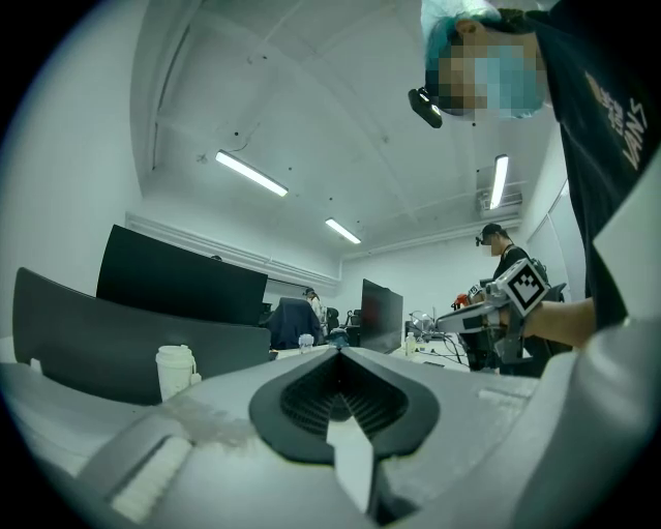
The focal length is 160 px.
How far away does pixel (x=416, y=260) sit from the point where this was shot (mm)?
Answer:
3525
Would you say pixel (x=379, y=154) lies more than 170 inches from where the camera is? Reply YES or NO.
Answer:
NO.
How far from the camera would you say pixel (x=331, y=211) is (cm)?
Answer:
367.9
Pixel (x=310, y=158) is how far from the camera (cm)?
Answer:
240.9
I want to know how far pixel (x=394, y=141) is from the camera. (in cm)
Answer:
194.2
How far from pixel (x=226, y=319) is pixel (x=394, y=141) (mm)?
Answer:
2900
